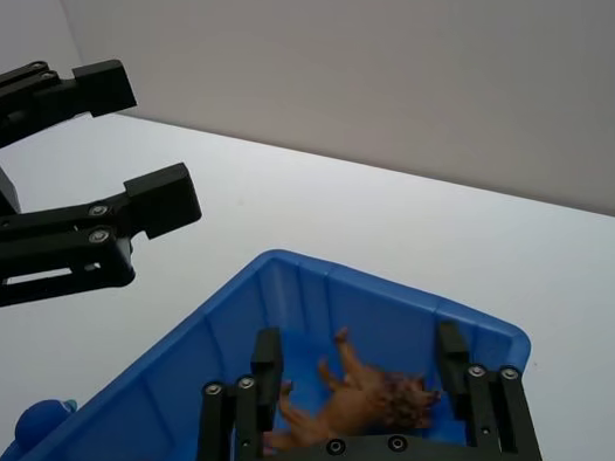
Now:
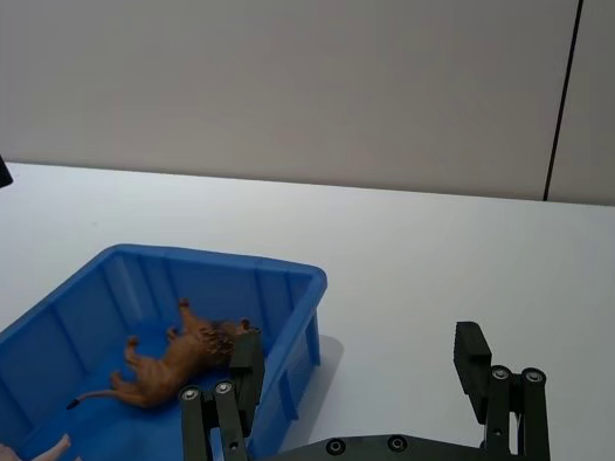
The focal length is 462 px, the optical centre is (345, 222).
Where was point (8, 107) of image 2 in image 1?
[172, 71]
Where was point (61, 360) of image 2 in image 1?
[208, 375]
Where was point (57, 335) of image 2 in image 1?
[208, 348]
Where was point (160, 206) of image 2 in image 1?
[308, 192]
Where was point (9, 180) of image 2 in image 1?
[197, 215]
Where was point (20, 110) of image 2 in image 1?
[182, 75]
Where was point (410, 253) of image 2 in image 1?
[606, 300]
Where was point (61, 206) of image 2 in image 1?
[210, 179]
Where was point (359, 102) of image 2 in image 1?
[555, 100]
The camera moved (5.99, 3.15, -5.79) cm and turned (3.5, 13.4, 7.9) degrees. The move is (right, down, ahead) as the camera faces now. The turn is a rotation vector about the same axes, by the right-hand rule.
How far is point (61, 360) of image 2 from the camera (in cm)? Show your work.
Match in image 1: (208, 375)
Lens distortion: small
Corrected for the turn = (208, 375) rotated by (-3.5, -13.4, -7.9) degrees = (103, 452)
Parallax in y = 452 - 360 = 92 px
Pixels from centre = 452 - 222 = 230 px
Depth = (focal length * move down - pixels from centre * move ahead) / parallax = (462 * 3.15 - 230 * (-5.79)) / 92 = (1455.3 - (-1331.7)) / 92 = 2787 / 92 = 30.3 cm
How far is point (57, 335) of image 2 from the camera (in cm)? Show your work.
Match in image 1: (208, 348)
Lens distortion: small
Corrected for the turn = (208, 348) rotated by (-3.5, -13.4, -7.9) degrees = (99, 422)
Parallax in y = 422 - 335 = 87 px
Pixels from centre = 422 - 222 = 200 px
Depth = (focal length * move down - pixels from centre * move ahead) / parallax = (462 * 3.15 - 200 * (-5.79)) / 87 = (1455.3 - (-1158)) / 87 = 2613.3 / 87 = 30.0 cm
